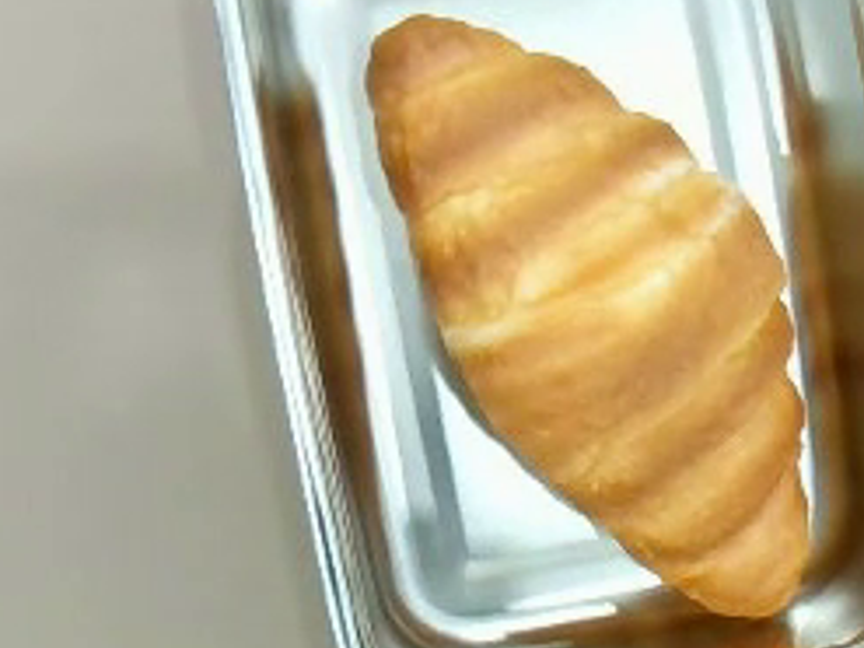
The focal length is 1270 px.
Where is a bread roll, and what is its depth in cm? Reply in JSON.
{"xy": [603, 281], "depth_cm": 25.0}
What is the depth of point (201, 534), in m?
0.292
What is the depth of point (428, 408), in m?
0.286
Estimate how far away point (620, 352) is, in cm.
25.1
